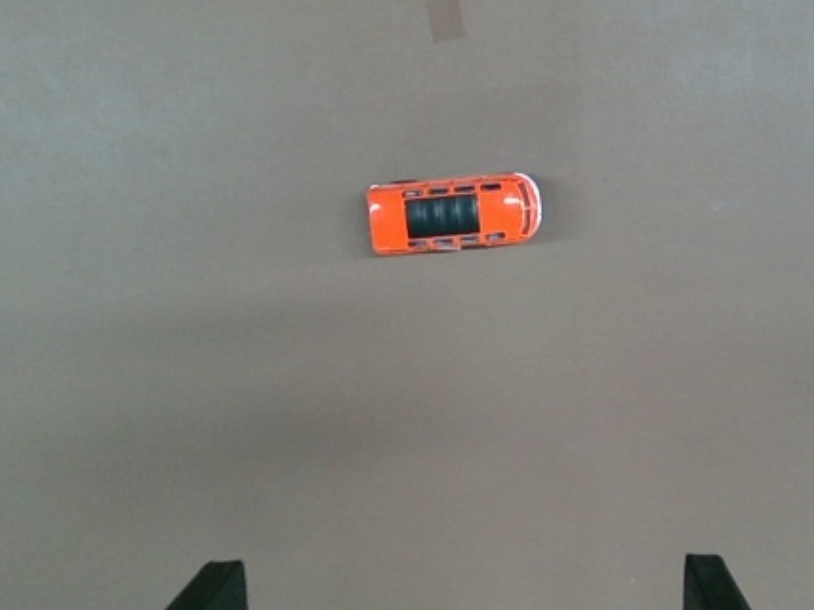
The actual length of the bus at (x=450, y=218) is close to 119 millimeters.
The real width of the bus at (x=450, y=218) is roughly 50 millimeters.
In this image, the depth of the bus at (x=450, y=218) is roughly 510 millimeters.
